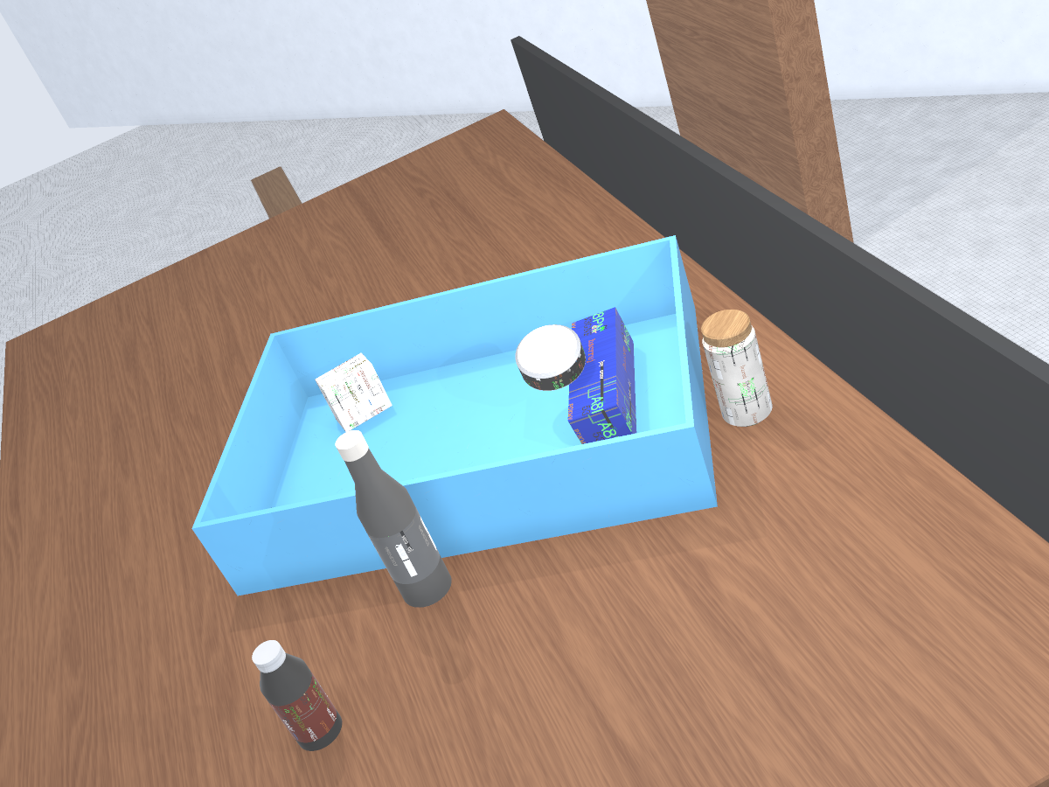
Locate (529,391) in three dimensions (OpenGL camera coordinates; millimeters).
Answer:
(7, 3, -1543)

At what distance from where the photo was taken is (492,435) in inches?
58.67

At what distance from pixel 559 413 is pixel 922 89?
231.9 centimetres

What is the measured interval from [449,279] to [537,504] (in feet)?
2.214

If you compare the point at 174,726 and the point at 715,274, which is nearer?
the point at 174,726

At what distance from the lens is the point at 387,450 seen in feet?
5.043

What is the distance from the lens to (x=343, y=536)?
1.328m

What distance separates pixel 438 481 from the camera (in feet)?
4.152

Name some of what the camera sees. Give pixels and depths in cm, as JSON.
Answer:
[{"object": "bottle", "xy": [394, 525], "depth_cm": 121.4}]

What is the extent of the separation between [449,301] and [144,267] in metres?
2.858

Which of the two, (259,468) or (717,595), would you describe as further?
(259,468)

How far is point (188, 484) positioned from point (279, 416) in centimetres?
17.1

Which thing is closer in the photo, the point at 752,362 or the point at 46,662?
the point at 752,362

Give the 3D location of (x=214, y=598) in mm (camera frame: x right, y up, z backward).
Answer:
(-386, -256, -1413)

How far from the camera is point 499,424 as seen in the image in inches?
59.25

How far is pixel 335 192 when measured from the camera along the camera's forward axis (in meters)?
2.287

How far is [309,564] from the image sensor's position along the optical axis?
4.464 ft

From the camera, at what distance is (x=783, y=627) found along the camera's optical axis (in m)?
1.109
